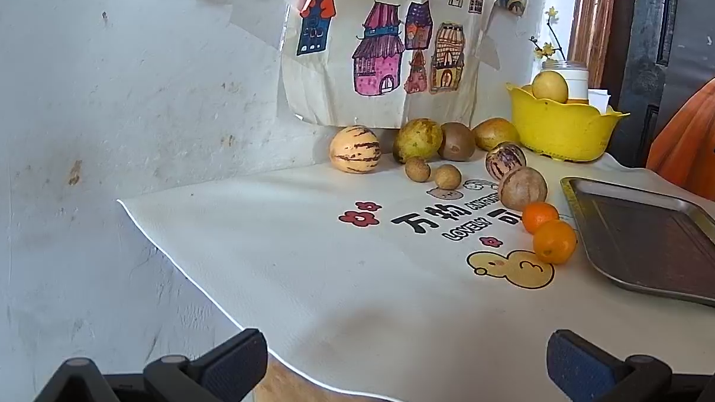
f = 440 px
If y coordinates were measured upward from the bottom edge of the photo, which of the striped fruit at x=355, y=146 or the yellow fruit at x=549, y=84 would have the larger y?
The yellow fruit.

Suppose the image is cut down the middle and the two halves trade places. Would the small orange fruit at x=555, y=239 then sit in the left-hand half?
Yes.

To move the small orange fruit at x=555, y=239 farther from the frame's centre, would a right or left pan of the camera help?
Left.

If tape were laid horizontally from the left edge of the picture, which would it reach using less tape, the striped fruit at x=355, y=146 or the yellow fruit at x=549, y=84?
The striped fruit.

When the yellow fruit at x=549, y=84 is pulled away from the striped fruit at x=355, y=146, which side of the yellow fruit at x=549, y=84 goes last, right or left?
Left.

